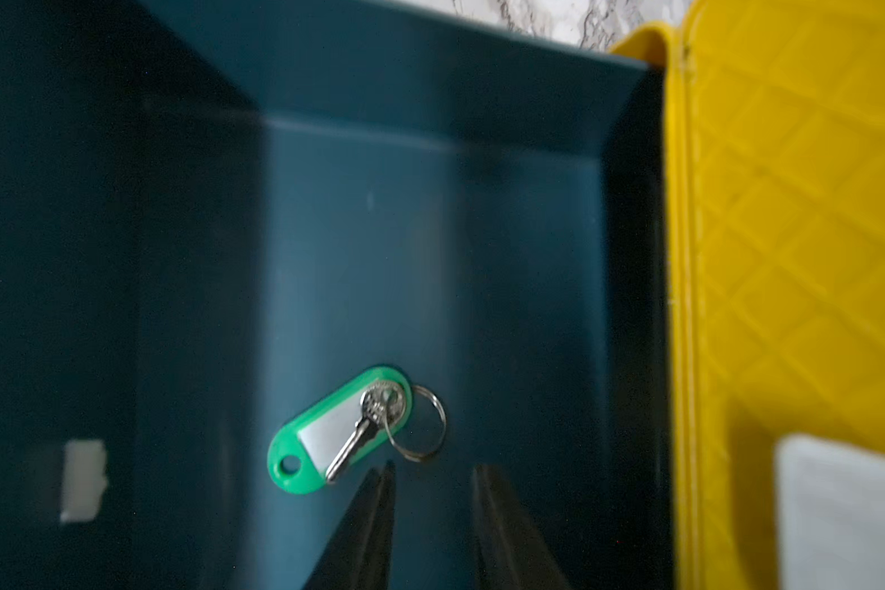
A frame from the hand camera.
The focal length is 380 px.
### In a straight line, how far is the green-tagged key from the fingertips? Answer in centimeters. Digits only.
3.7

